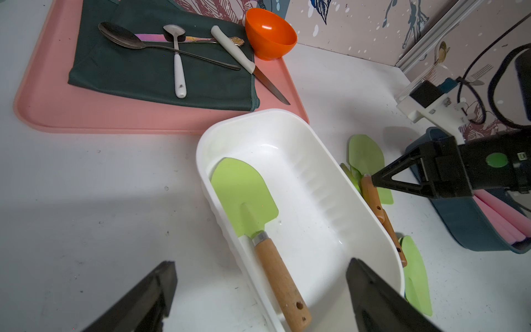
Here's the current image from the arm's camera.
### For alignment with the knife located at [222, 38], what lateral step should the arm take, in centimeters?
left 8 centimeters

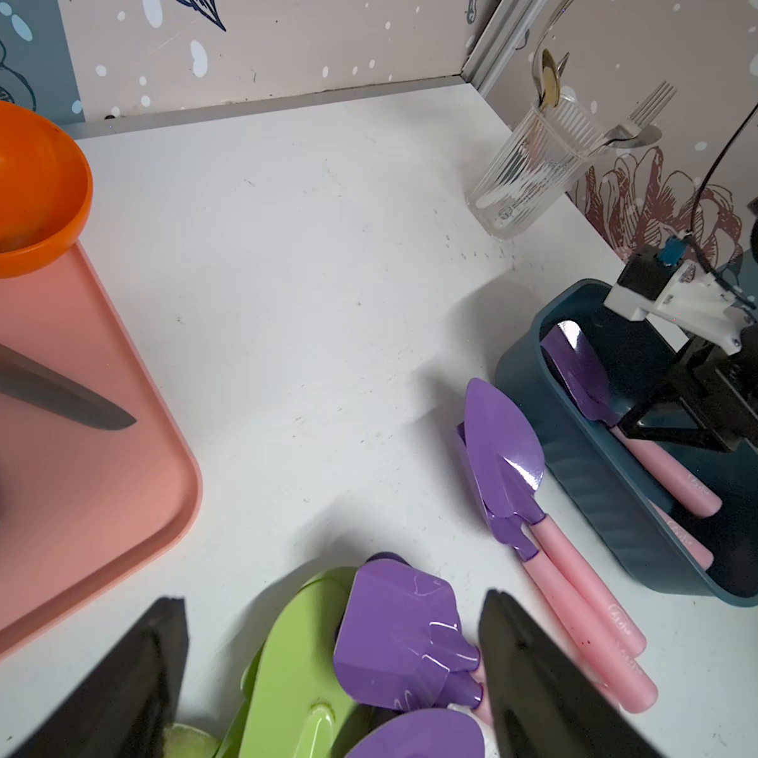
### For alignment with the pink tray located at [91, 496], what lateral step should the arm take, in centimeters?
left 13 centimeters

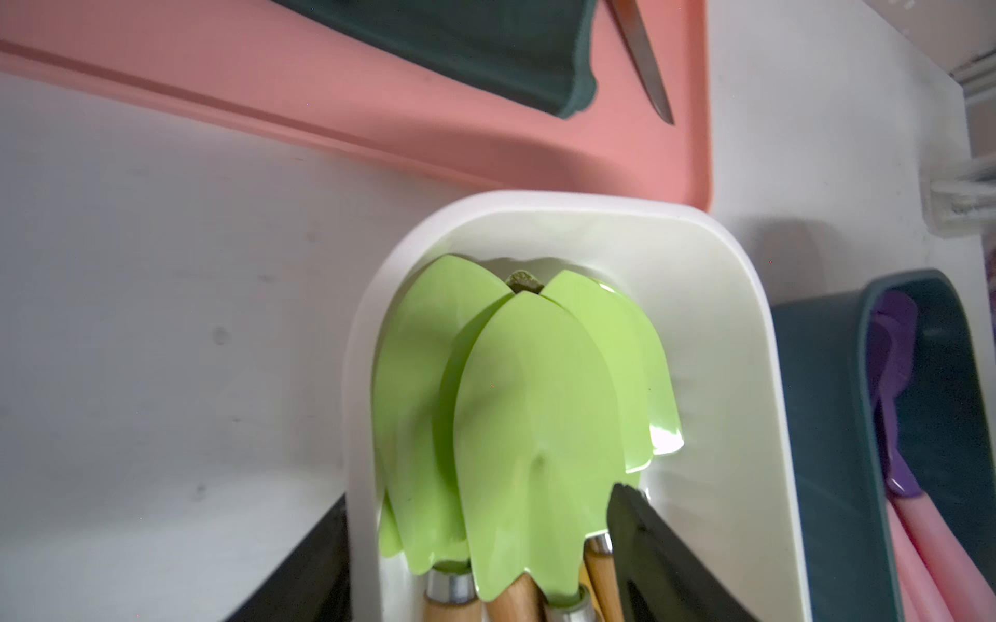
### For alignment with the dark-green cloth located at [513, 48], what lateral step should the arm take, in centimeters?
right 1 centimeter

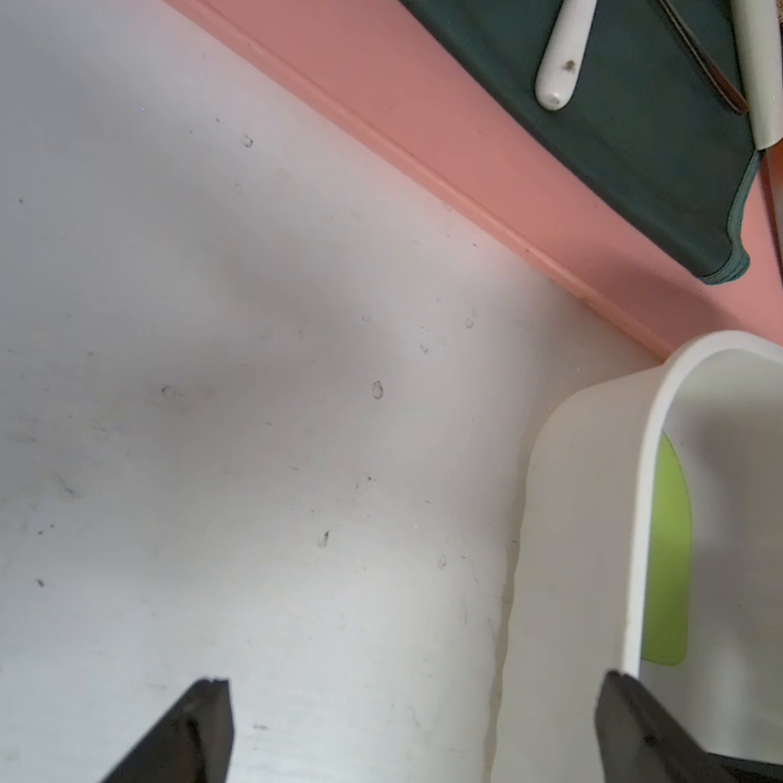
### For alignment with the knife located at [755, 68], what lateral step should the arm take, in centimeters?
right 18 centimeters

